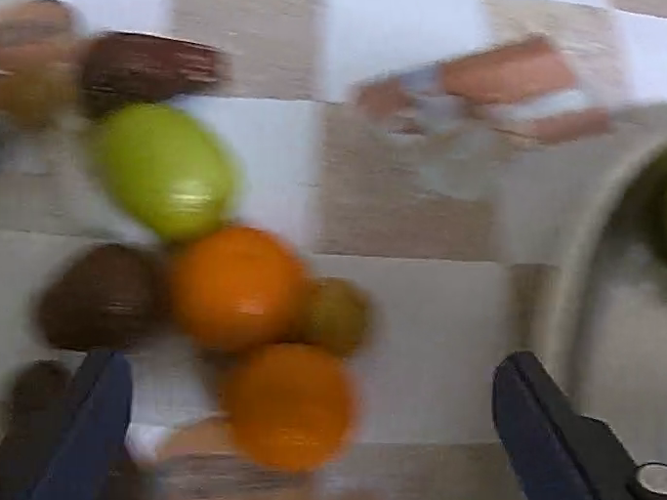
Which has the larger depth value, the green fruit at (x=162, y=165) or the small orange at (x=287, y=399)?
the green fruit
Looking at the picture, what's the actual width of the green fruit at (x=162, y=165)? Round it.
approximately 4 cm
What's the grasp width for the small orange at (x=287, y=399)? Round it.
approximately 3 cm
